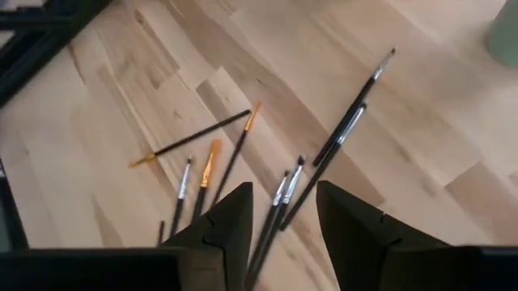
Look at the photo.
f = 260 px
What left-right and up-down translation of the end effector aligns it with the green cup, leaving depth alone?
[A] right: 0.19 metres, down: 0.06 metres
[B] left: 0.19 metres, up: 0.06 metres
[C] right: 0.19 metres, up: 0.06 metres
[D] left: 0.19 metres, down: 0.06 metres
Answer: C
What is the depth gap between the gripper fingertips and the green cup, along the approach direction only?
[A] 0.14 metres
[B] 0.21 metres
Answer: A
